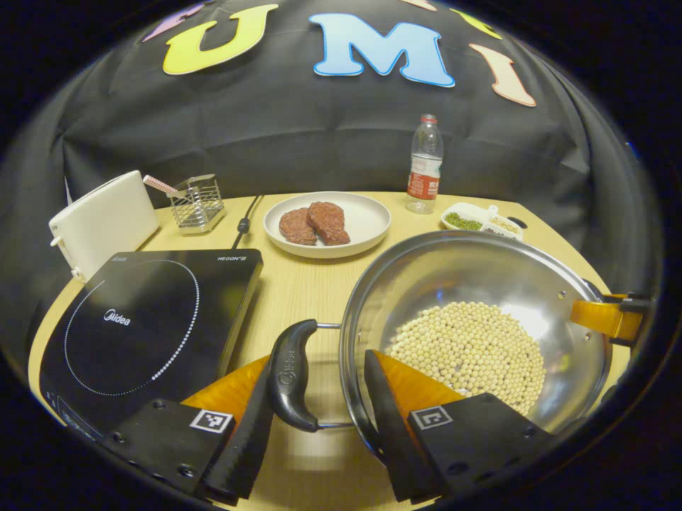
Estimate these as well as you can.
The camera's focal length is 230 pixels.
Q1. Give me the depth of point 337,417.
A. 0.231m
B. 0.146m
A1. B.

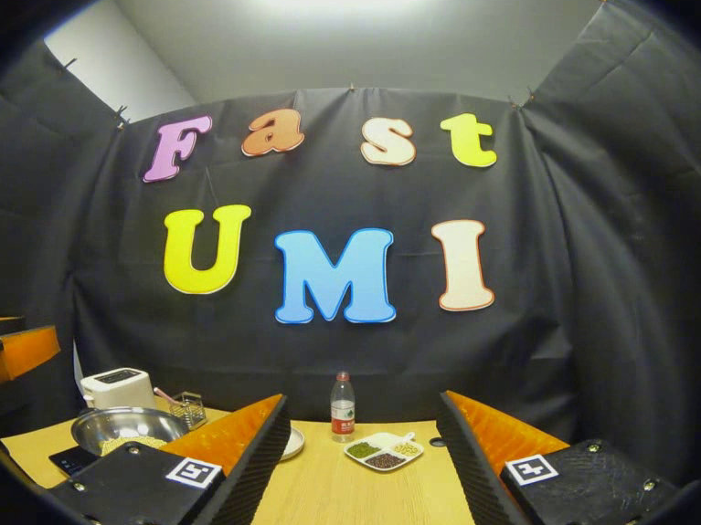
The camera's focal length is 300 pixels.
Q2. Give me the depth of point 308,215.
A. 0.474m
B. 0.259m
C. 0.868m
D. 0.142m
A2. C.

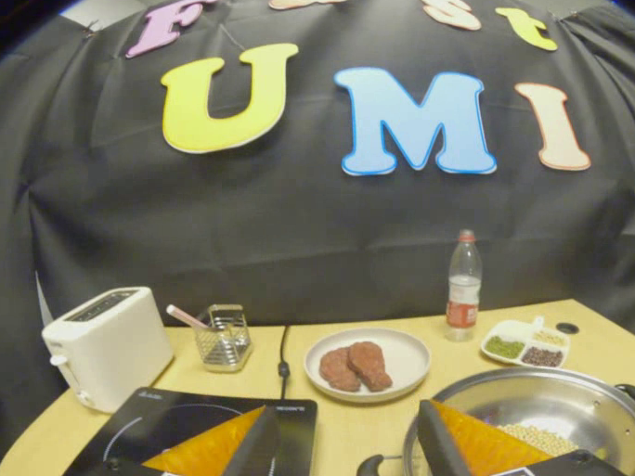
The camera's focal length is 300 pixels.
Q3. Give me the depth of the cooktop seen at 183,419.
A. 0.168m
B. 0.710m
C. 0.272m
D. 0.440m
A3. C.

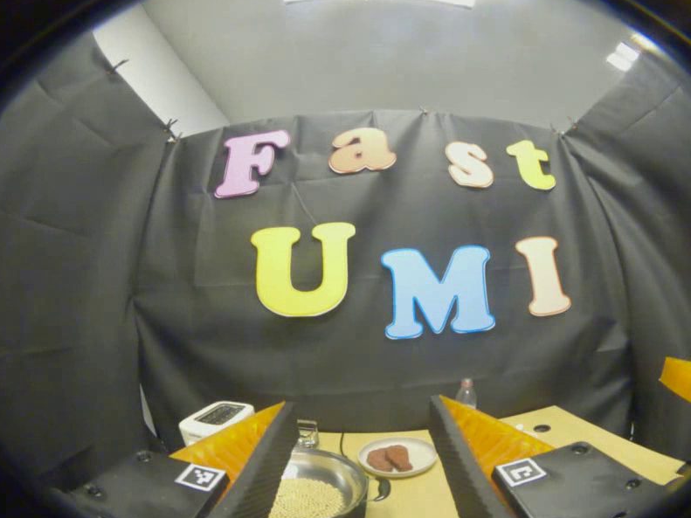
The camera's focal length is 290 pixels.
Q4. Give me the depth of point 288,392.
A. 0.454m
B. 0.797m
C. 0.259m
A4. B.

